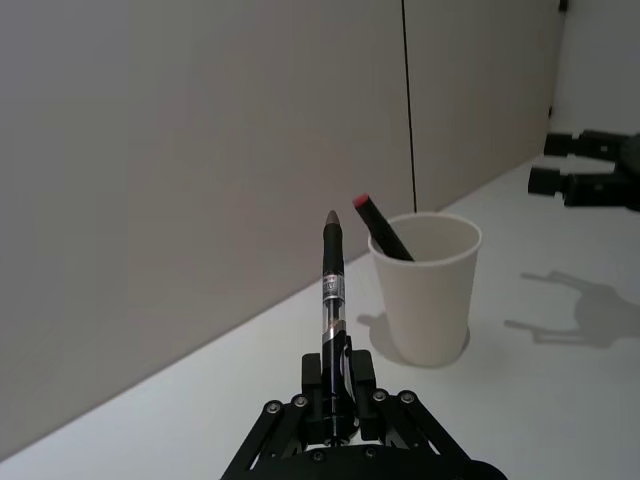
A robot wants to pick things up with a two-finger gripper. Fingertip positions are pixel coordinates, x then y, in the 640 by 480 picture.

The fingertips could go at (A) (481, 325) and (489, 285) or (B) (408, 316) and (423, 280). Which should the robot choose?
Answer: B

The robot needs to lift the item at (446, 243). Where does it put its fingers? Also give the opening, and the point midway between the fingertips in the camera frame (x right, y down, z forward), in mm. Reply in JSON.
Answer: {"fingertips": [[350, 238], [425, 206]], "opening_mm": 85, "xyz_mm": [59, -11, 344]}

